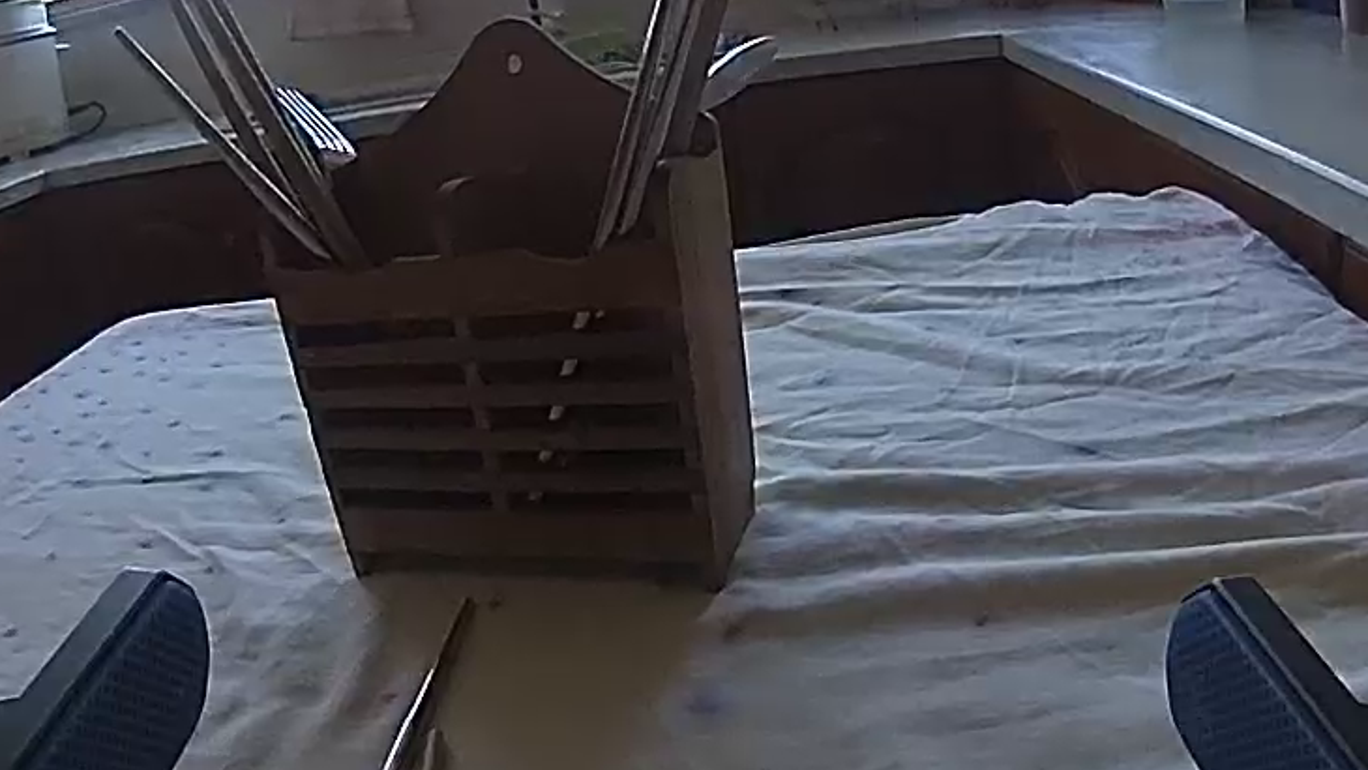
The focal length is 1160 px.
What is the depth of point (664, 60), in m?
0.339
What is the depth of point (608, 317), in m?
0.350
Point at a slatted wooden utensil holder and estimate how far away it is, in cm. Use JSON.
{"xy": [516, 409], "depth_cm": 36.8}
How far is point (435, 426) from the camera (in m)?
0.376
